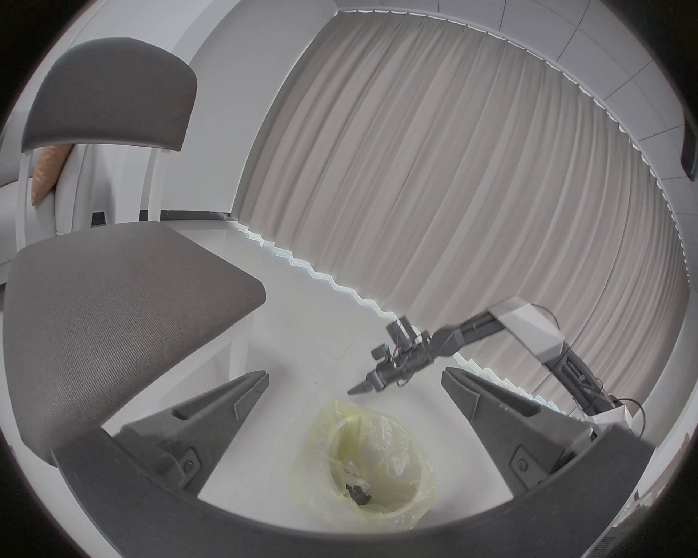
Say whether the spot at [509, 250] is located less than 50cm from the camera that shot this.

No

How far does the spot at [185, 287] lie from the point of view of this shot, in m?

0.197m

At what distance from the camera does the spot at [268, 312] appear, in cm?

89.3cm

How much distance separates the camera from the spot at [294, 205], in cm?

150.2cm

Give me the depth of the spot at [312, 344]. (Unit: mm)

832mm

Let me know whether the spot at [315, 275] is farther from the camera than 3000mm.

No

